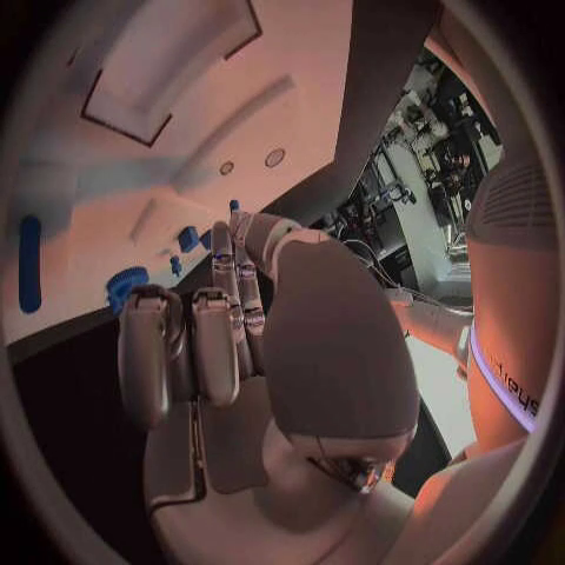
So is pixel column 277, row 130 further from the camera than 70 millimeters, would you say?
Yep
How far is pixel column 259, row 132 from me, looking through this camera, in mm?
Approximately 103 millimeters
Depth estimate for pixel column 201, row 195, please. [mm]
Approximately 133 millimeters
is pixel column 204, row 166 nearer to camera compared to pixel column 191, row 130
Nope
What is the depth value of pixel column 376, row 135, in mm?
Approximately 202 millimeters
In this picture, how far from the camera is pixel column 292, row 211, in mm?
Approximately 354 millimeters
